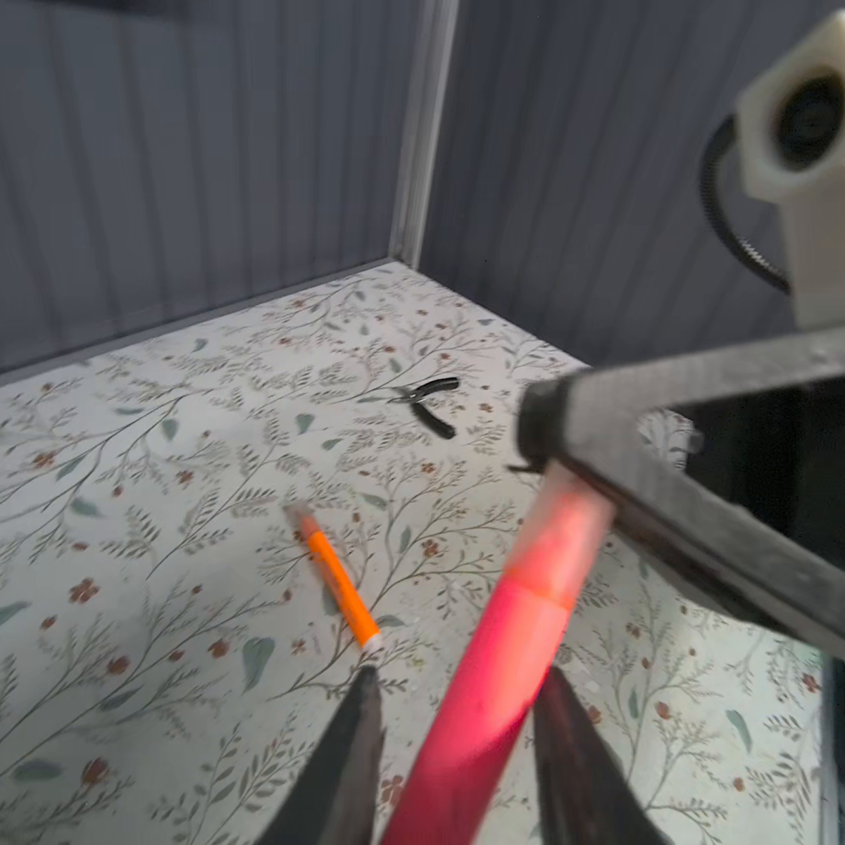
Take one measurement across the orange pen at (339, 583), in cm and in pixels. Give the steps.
Real span ≈ 13.2 cm
Edge pixels: (293, 502), (377, 650)
Span in pixels = √((377 - 293)² + (650 - 502)²) = 170 px
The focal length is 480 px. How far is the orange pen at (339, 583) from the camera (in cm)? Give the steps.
Depth = focal length × real span / span in pixels = 480 × 13.2 / 170 = 37.3 cm
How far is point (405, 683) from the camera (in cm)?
32.0
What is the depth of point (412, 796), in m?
0.080
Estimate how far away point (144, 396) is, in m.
0.459
